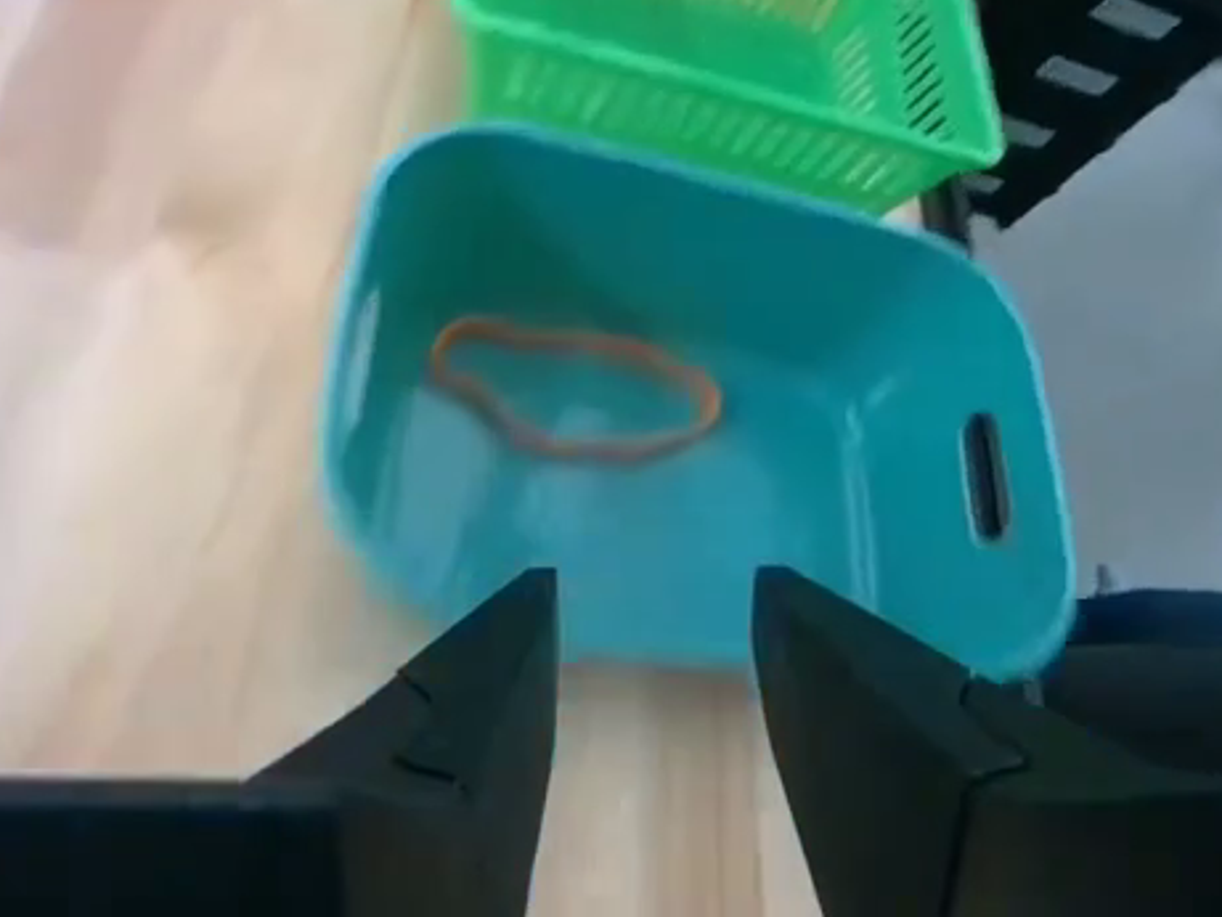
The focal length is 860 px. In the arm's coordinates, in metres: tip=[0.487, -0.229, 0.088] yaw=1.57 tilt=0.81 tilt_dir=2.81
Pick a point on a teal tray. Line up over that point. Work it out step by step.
Teal tray: at (870, 478)
Spot straight below the gripper: (500, 691)
Offset right in the image ~ 0.096 m
Offset up in the image ~ 0.057 m
Image right, in the arm's axes = (cos(yaw), sin(yaw)) = (cos(1.57), sin(1.57)) = (0.001, 1.000)
Image up, in the arm's axes = (-sin(yaw), cos(yaw)) = (-1.000, 0.001)
Move = offset right * image right + offset up * image up = 0.096 * (0.001, 1.000) + 0.057 * (-1.000, 0.001) = (-0.057, 0.096) m
New position = tip + move = (0.487, -0.229) + (-0.057, 0.096) = (0.430, -0.133) m
Length of the move = sqrt((-0.057)**2 + 0.096**2) = 0.112 m
Already lined up (within 0.02 m)? 0.112 >= 0.02, so no
